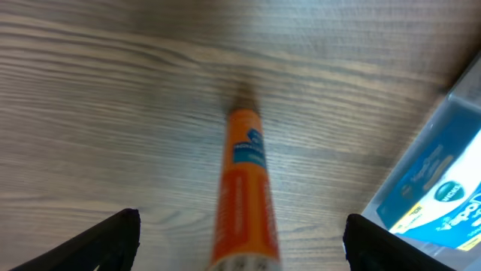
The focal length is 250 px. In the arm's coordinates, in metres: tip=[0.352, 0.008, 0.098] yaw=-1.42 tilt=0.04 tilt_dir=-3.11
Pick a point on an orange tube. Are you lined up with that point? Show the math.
Orange tube: at (246, 248)
Spot straight below the gripper: (239, 222)
Error right in the picture ≈ 0.003 m
Error up in the picture ≈ 0.002 m
Picture right, in the arm's axes = (cos(yaw), sin(yaw)) = (cos(-1.42), sin(-1.42)) = (0.150, -0.989)
Picture up, in the arm's axes = (-sin(yaw), cos(yaw)) = (0.989, 0.150)
Move = error right · picture right + error up · picture up = 0.003 · (0.150, -0.989) + 0.002 · (0.989, 0.150) = (0.002, -0.003) m
Target = tip + move = (0.352, 0.008) + (0.002, -0.003) = (0.354, 0.005) m
Length of the move = √(0.002² + (-0.003)²) = 0.004 m
Lined up (within 0.02 m)? 0.004 < 0.02, so yes
